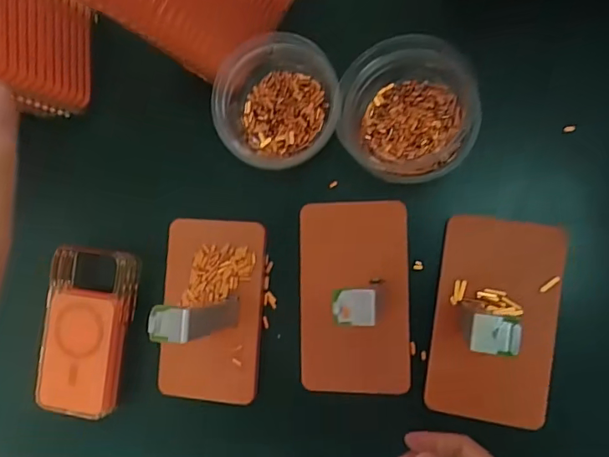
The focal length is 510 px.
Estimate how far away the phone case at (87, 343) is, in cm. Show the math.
Opposite edges: (101, 249), (76, 417)
True size ≈ 16.8 cm
Size in pixels = √((101 - 76)² + (417 - 249)²) = 170 px
Depth = focal length · true size / size in pixels = 510 · 16.8 / 170 = 50.4 cm
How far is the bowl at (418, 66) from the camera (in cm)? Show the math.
Opposite edges: (410, 34), (410, 183)
True size ≈ 12.9 cm
Size in pixels = 183 - 34 = 149 px
Depth = focal length · true size / size in pixels = 510 · 12.9 / 149 = 44.2 cm
